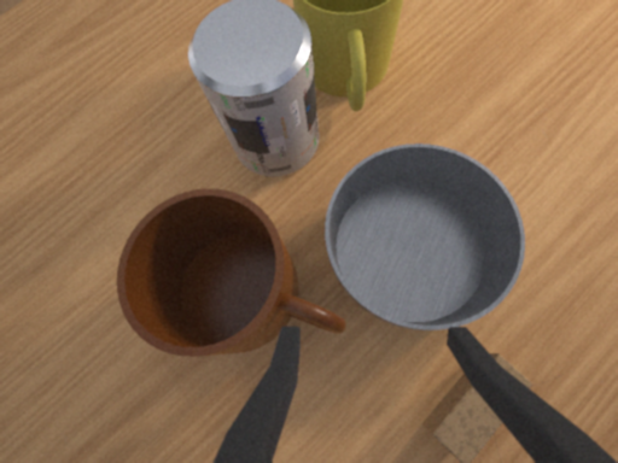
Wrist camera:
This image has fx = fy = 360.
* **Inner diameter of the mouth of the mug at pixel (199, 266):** 86 mm
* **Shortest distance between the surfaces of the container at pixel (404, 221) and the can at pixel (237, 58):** 46 mm
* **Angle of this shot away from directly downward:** 18°
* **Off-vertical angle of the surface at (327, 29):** 1°
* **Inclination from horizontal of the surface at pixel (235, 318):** 0°
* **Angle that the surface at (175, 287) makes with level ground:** 89°
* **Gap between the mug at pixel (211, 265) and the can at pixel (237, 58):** 48 mm
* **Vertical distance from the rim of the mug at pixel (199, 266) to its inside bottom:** 77 mm
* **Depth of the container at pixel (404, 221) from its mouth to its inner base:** 44 mm
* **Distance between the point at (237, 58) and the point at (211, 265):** 150 mm
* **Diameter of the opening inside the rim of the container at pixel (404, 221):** 119 mm
